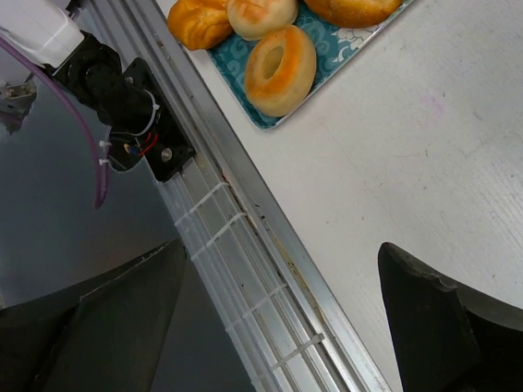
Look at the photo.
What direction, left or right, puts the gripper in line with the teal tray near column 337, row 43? right
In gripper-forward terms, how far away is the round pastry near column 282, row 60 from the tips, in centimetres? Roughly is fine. 27 centimetres
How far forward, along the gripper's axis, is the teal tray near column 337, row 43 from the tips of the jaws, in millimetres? 306 millimetres
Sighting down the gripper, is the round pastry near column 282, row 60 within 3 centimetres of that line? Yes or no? no
